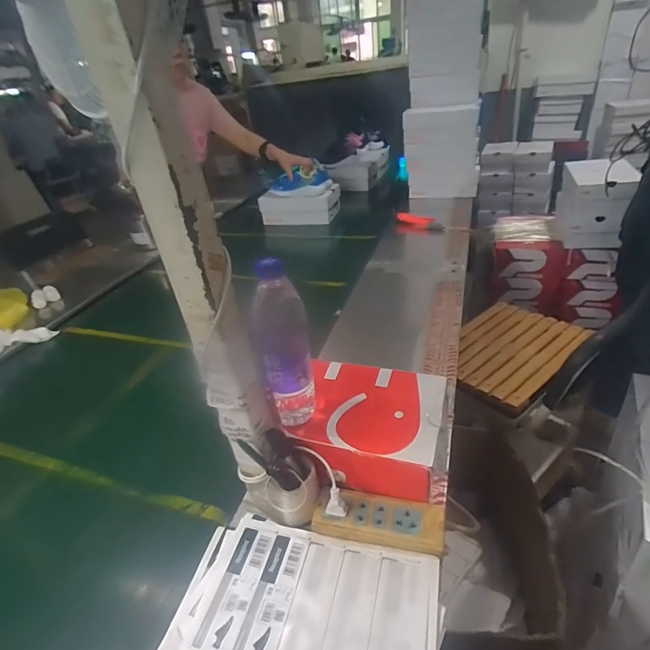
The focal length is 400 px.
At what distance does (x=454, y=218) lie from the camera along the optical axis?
156.6cm

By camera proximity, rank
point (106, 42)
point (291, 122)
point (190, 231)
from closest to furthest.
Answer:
point (106, 42)
point (190, 231)
point (291, 122)

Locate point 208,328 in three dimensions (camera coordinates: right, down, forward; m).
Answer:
(-0.112, 0.003, 0.383)

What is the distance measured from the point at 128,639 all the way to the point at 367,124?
7.500 feet

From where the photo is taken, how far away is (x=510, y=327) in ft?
3.569

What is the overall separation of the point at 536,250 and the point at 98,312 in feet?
4.853

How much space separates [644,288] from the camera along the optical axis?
3.801ft

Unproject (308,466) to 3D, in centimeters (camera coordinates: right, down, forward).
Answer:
(-2.0, 17.6, 49.8)

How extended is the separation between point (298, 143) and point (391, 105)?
543mm

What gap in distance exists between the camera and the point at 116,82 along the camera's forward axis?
0.909 ft

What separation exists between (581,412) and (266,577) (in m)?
1.396

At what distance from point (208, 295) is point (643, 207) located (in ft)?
3.956

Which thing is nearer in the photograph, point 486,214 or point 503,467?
point 503,467

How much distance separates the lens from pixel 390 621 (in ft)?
1.321

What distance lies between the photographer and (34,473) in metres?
0.681

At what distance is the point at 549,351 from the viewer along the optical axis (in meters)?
0.968

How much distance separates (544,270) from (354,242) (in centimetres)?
73.4

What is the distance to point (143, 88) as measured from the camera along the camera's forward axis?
275mm

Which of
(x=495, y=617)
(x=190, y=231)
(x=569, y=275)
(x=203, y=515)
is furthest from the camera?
(x=569, y=275)

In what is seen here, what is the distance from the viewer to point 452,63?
147.9 centimetres

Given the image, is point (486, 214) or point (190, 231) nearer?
point (190, 231)

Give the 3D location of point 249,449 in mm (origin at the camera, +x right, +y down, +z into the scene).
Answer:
(-88, 146, 470)

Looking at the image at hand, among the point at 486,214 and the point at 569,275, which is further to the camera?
the point at 486,214
